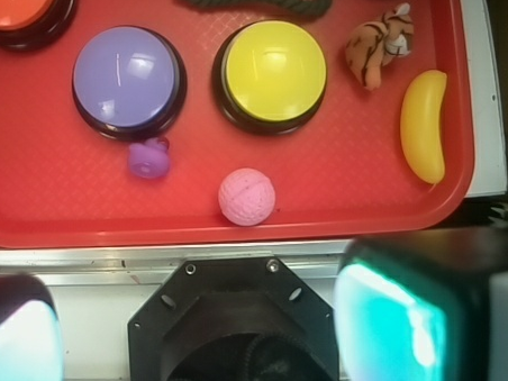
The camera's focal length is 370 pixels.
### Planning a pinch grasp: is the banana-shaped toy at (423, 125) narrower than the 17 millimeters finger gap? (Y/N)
N.

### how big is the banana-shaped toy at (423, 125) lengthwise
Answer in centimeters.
I'd say 8.6 centimeters.

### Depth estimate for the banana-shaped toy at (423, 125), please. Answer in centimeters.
I'd say 28.0 centimeters.

